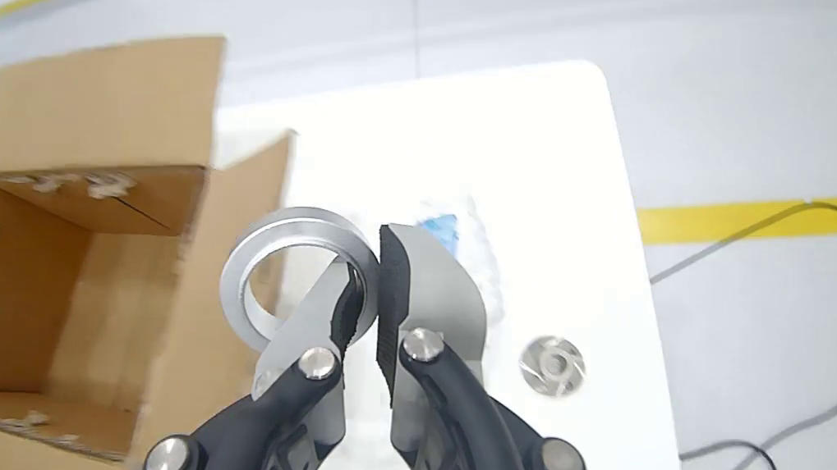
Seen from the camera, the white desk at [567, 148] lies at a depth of 43.9 centimetres.
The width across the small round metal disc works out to 5.7 centimetres.
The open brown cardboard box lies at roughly 45.1 centimetres from the camera.
